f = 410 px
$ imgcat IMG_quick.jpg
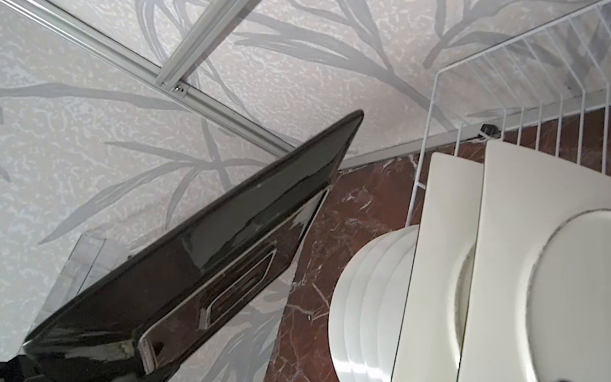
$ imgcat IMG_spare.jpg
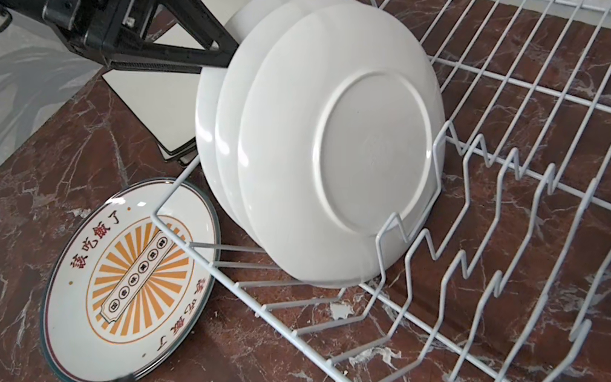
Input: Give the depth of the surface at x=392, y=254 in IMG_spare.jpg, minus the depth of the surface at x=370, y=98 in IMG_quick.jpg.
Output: -0.361 meters.
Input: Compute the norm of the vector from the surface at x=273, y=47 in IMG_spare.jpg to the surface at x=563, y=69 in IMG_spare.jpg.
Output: About 0.306 meters.
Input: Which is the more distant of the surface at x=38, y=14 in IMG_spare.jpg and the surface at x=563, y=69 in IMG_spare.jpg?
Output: The surface at x=563, y=69 in IMG_spare.jpg.
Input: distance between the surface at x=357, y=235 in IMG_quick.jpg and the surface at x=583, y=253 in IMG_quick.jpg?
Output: About 0.504 meters.
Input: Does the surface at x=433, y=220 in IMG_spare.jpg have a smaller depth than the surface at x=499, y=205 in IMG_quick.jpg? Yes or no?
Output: No.
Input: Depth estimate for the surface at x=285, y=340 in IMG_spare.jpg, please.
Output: About 0.361 meters.
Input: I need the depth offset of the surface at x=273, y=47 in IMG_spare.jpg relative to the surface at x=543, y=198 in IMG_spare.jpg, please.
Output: About -0.077 meters.
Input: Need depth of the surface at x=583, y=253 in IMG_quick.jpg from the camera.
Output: About 0.260 meters.
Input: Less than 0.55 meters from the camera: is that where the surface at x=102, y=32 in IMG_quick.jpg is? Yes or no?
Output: No.
